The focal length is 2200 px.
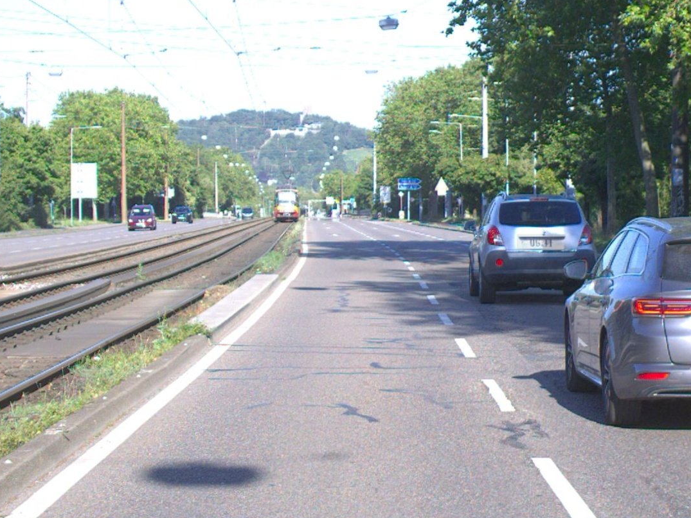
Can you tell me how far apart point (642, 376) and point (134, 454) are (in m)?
3.35

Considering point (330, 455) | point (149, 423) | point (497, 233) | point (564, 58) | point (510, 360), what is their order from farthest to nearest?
point (564, 58), point (497, 233), point (510, 360), point (149, 423), point (330, 455)

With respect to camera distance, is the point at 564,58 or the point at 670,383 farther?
the point at 564,58

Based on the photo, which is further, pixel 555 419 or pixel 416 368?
pixel 416 368

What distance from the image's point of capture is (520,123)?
7643 cm

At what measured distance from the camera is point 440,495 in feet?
38.7

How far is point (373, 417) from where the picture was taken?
15.9 m

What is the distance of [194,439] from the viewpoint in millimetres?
14246

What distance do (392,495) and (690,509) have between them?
1.61 metres

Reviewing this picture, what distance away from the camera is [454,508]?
1113 centimetres

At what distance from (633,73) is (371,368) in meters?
56.1

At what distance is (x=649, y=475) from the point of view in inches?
493

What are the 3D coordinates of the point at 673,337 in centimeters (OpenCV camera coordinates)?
(204, 49, 1366)

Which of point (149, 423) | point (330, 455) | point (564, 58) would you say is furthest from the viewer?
point (564, 58)

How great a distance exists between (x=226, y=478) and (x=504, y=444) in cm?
253

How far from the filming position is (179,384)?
1834cm

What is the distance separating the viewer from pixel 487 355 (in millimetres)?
22400

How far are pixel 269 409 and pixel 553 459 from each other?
3.64 metres

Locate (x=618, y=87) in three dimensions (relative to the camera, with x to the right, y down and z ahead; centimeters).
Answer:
(893, -557, 7166)

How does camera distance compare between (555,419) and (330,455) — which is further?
(555,419)

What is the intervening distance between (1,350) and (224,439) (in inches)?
419

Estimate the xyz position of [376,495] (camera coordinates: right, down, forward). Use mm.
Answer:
(163, 1238, 11624)

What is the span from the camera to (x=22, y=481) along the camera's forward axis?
11253 millimetres
